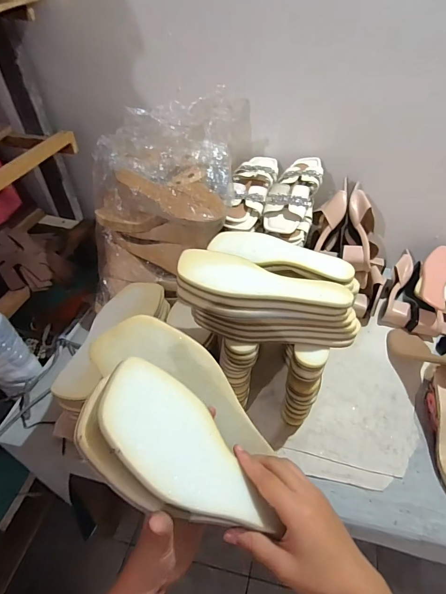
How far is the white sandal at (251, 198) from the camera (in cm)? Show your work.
Opposite edges: (259, 156), (245, 231)
Physical size ≈ 17.6 cm
Size in the image = √((259 − 245)² + (231 − 156)²) = 76 px
Focal length ≈ 340 px
Distance from the camera = focal length × physical size / size in the image = 340 × 17.6 / 76 = 78.7 cm
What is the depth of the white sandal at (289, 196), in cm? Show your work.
Opposite edges: (311, 157), (289, 242)
Physical size ≈ 19.9 cm
Size in the image = √((311 − 289)² + (242 − 157)²) = 88 px
Distance from the camera = focal length × physical size / size in the image = 340 × 19.9 / 88 = 76.9 cm
